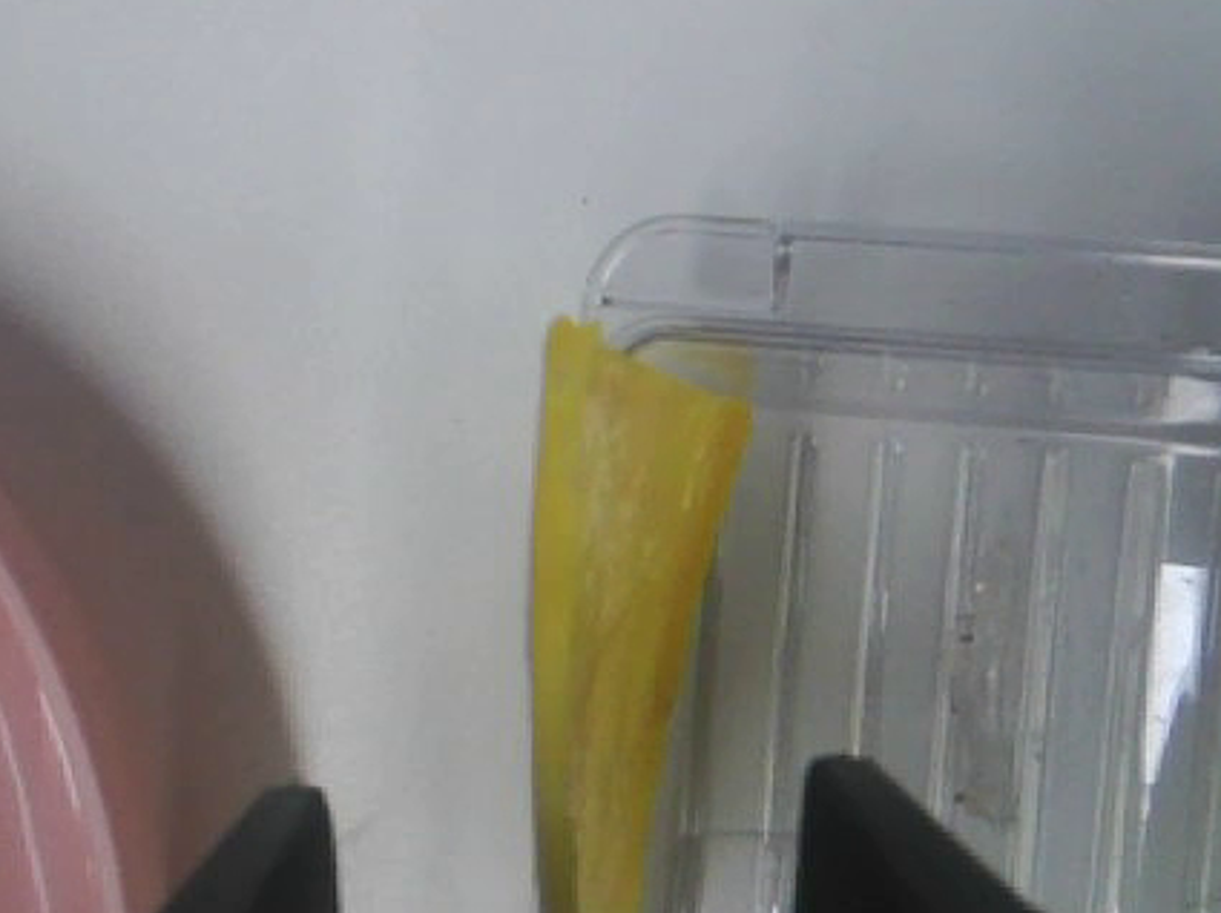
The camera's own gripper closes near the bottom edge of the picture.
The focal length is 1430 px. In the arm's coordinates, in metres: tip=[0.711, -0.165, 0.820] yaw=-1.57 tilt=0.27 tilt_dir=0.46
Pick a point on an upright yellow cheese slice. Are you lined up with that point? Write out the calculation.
Upright yellow cheese slice: pixel (627, 587)
Where the gripper would land: (554, 830)
Gap right in the image ≈ 0.005 m
Gap up in the image ≈ 0.019 m
Image right, in the arm's axes = (cos(yaw), sin(yaw)) = (cos(-1.57), sin(-1.57)) = (0.001, -1.000)
Image up, in the arm's axes = (-sin(yaw), cos(yaw)) = (1.000, 0.001)
Move = gap right · image right + gap up · image up = 0.005 · (0.001, -1.000) + 0.019 · (1.000, 0.001) = (0.019, -0.005) m
Target = tip + move = (0.711, -0.165) + (0.019, -0.005) = (0.730, -0.170) m
Length of the move = √(0.019² + (-0.005)²) = 0.01965 m
Lined up (within 0.02 m)? 0.01965 < 0.02, so yes
